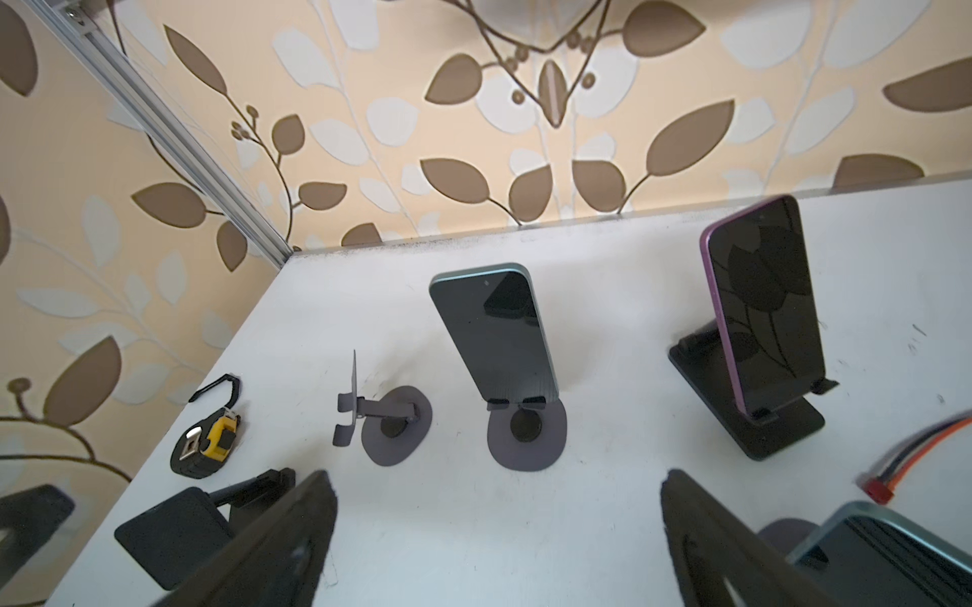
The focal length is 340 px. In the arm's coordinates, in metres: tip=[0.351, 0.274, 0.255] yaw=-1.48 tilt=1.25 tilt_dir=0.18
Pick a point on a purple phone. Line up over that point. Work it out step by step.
Purple phone: at (754, 249)
Going straight down, the gripper lands at: (574, 587)
Gap right in the picture ≈ 0.161 m
Gap up in the picture ≈ 0.153 m
Picture right, in the arm's axes = (cos(yaw), sin(yaw)) = (cos(-1.48), sin(-1.48)) = (0.091, -0.996)
Picture up, in the arm's axes = (-sin(yaw), cos(yaw)) = (0.996, 0.091)
Move = gap right × picture right + gap up × picture up = 0.161 × (0.091, -0.996) + 0.153 × (0.996, 0.091) = (0.167, -0.146) m
New position = tip + move = (0.351, 0.274) + (0.167, -0.146) = (0.518, 0.128) m
Length of the move = √(0.167² + (-0.146)²) = 0.222 m
Lined up before moving (within 0.02 m)? 0.222 ≥ 0.02, so no
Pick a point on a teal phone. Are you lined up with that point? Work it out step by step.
Teal phone: at (484, 300)
Going straight down, the gripper lands at: (574, 587)
Gap right in the picture ≈ -0.024 m
Gap up in the picture ≈ 0.130 m
Picture right, in the arm's axes = (cos(yaw), sin(yaw)) = (cos(-1.48), sin(-1.48)) = (0.091, -0.996)
Picture up, in the arm's axes = (-sin(yaw), cos(yaw)) = (0.996, 0.091)
Move = gap right × picture right + gap up × picture up = -0.024 × (0.091, -0.996) + 0.130 × (0.996, 0.091) = (0.127, 0.036) m
New position = tip + move = (0.351, 0.274) + (0.127, 0.036) = (0.478, 0.310) m
Length of the move = √(0.127² + 0.036²) = 0.132 m
Lined up (within 0.02 m)? 0.132 ≥ 0.02, so no
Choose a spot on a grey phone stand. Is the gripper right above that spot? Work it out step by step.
Grey phone stand: at (396, 416)
Going straight down, the gripper lands at: (574, 587)
Gap right in the picture ≈ -0.167 m
Gap up in the picture ≈ 0.139 m
Picture right, in the arm's axes = (cos(yaw), sin(yaw)) = (cos(-1.48), sin(-1.48)) = (0.091, -0.996)
Picture up, in the arm's axes = (-sin(yaw), cos(yaw)) = (0.996, 0.091)
Move = gap right × picture right + gap up × picture up = -0.167 × (0.091, -0.996) + 0.139 × (0.996, 0.091) = (0.123, 0.179) m
New position = tip + move = (0.351, 0.274) + (0.123, 0.179) = (0.474, 0.453) m
Length of the move = √(0.123² + 0.179²) = 0.217 m
Lined up (within 0.02 m)? 0.217 ≥ 0.02, so no
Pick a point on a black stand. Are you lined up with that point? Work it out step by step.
Black stand: at (696, 355)
Going straight down, the gripper lands at: (574, 587)
Gap right in the picture ≈ 0.151 m
Gap up in the picture ≈ 0.169 m
Picture right, in the arm's axes = (cos(yaw), sin(yaw)) = (cos(-1.48), sin(-1.48)) = (0.091, -0.996)
Picture up, in the arm's axes = (-sin(yaw), cos(yaw)) = (0.996, 0.091)
Move = gap right × picture right + gap up × picture up = 0.151 × (0.091, -0.996) + 0.169 × (0.996, 0.091) = (0.182, -0.135) m
New position = tip + move = (0.351, 0.274) + (0.182, -0.135) = (0.533, 0.139) m
Length of the move = √(0.182² + (-0.135)²) = 0.227 m
Lined up (within 0.02 m)? 0.227 ≥ 0.02, so no
